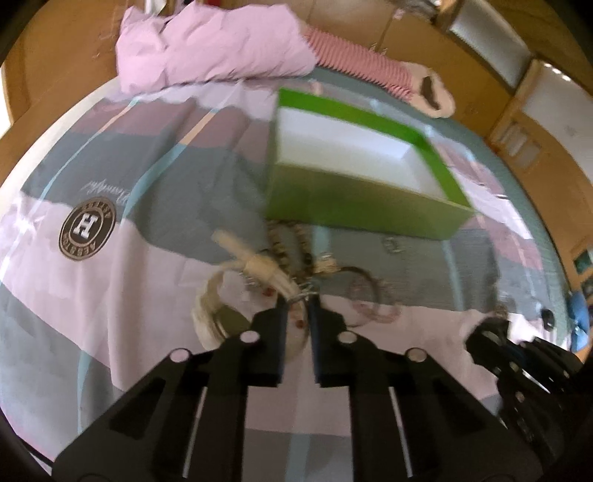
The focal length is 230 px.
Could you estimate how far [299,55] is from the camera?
481mm

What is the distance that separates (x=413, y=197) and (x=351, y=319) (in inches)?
5.36

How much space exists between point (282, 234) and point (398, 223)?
13.7 centimetres

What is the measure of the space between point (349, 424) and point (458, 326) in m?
0.182

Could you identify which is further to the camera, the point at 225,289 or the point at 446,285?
the point at 446,285

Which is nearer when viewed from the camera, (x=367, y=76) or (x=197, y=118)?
(x=197, y=118)

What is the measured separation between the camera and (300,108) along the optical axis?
320 mm

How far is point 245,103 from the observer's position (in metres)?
0.373

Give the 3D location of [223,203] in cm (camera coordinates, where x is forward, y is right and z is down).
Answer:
(23.1, -7.7, -3.4)

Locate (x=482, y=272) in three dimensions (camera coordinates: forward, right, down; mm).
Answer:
(277, 304, 61)

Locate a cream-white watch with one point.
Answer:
(256, 265)

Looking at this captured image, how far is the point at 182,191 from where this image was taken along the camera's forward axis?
0.737 ft

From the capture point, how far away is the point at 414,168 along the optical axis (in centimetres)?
37.3

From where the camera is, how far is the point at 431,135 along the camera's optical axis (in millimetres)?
580

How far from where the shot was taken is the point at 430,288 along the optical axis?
0.782 ft

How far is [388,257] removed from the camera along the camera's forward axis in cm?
24.8

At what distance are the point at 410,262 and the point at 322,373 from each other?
22.8cm

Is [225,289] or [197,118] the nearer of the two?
[225,289]
